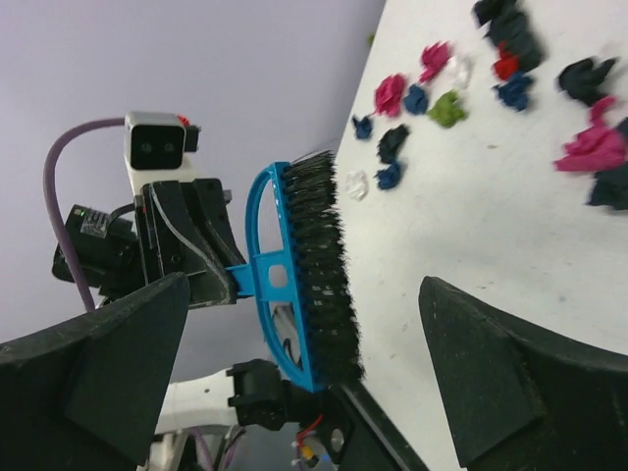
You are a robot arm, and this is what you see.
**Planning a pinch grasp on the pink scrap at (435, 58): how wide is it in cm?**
approx. 3.2 cm

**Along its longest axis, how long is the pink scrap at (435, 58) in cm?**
approx. 4.7 cm

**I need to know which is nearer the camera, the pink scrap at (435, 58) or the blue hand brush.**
the blue hand brush

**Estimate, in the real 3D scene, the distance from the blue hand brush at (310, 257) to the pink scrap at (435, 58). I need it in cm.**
approx. 47.3 cm

